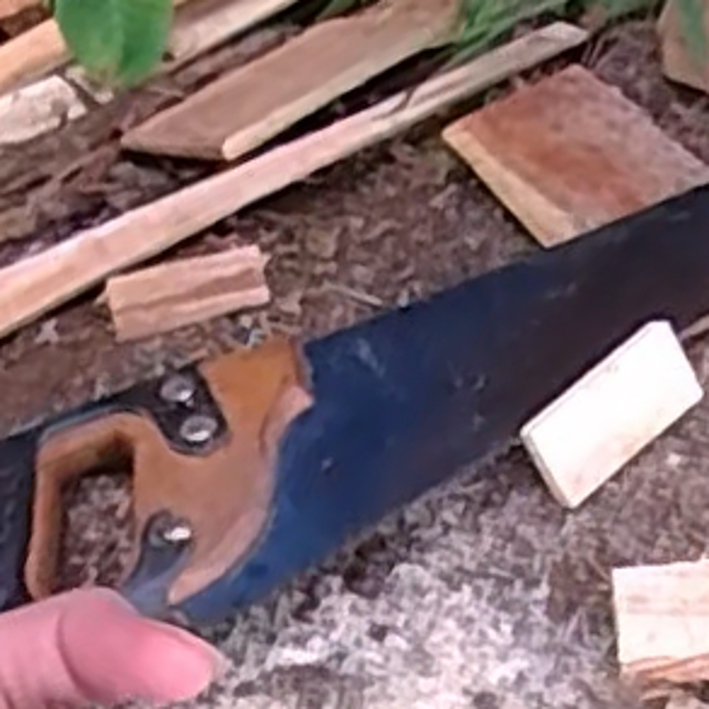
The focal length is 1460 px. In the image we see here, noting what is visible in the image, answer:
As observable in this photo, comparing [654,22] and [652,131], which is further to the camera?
[654,22]

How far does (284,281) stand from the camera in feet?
2.253

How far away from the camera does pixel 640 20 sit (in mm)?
771

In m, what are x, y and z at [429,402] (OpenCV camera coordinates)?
(0.029, 0.019, 0.574)

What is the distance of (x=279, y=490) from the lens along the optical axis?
1.795 feet

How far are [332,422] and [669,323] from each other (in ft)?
0.447

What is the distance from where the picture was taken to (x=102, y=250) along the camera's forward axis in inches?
28.00

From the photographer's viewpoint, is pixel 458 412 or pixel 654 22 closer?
pixel 458 412

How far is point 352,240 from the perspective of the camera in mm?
708

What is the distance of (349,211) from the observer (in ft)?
2.405

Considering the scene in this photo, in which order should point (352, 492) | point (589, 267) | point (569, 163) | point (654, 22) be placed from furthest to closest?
point (654, 22) > point (569, 163) > point (589, 267) > point (352, 492)

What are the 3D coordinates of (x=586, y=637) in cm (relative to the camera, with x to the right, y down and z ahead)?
(8.4, 10.2, 52.0)

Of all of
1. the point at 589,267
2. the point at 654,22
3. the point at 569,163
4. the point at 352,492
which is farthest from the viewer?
the point at 654,22

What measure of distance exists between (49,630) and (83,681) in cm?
1.2

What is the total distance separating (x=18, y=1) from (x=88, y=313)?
46.2 centimetres

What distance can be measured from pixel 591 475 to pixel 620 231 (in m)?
0.135

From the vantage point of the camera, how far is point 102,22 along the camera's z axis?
0.916 m

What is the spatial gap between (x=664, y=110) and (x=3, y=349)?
33.3cm

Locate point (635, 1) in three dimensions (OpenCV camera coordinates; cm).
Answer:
(14.6, -18.2, 77.6)

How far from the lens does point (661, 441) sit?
1.868 feet

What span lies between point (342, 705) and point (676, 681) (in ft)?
0.384

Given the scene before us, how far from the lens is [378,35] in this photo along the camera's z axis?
89.2 cm

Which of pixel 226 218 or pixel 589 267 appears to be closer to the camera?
pixel 589 267
